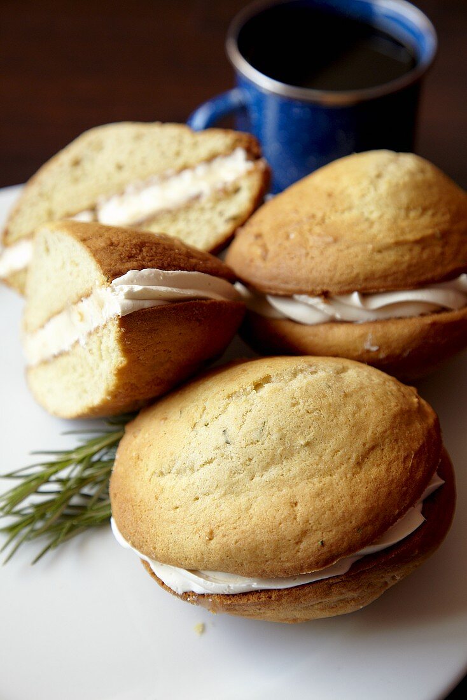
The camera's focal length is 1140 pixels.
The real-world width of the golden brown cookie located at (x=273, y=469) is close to 86 millimetres.
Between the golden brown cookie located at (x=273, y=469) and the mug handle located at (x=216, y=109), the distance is 203 millimetres.
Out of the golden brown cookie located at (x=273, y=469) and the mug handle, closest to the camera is the golden brown cookie.
